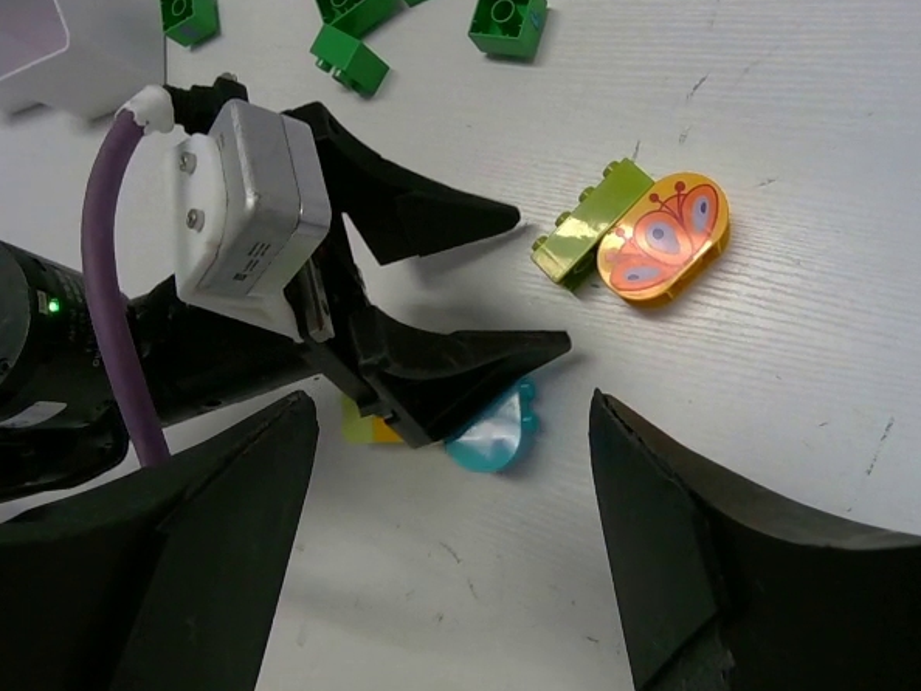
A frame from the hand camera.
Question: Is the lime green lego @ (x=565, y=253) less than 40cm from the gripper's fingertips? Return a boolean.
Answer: True

